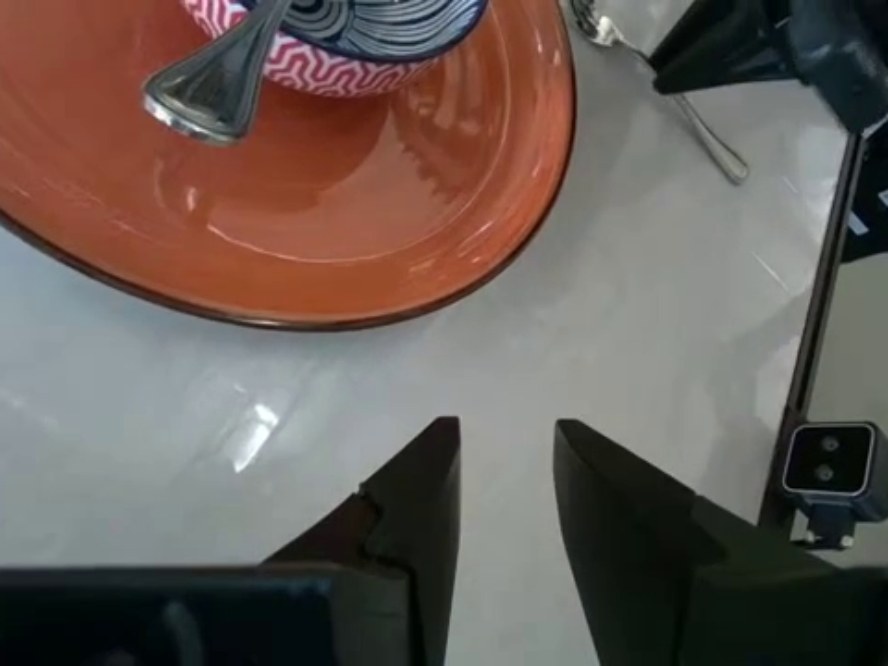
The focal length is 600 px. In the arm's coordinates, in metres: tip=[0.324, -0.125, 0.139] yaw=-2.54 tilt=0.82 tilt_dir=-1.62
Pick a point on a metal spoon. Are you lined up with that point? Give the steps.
Metal spoon: pixel (715, 145)
Where the gripper would land if it went straight down: (285, 472)
Gap right in the image ≈ 0.258 m
Gap up in the image ≈ 0.215 m
Image right, in the arm's axes = (cos(yaw), sin(yaw)) = (cos(-2.54), sin(-2.54)) = (-0.824, -0.566)
Image up, in the arm's axes = (-sin(yaw), cos(yaw)) = (0.566, -0.824)
Move = gap right × image right + gap up × image up = 0.258 × (-0.824, -0.566) + 0.215 × (0.566, -0.824) = (-0.091, -0.323) m
New position = tip + move = (0.324, -0.125) + (-0.091, -0.323) = (0.233, -0.448) m
Distance to move = √((-0.091)² + (-0.323)²) = 0.336 m
Lined up (within 0.02 m)? 0.336 ≥ 0.02, so no
